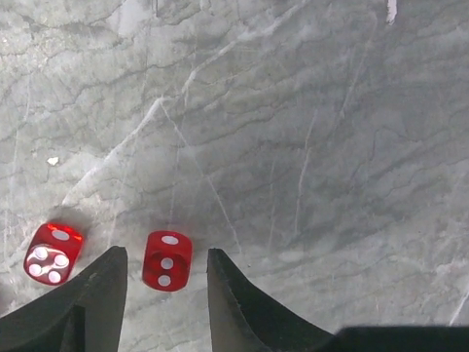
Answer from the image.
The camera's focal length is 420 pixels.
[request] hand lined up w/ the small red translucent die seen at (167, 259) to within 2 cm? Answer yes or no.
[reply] Yes
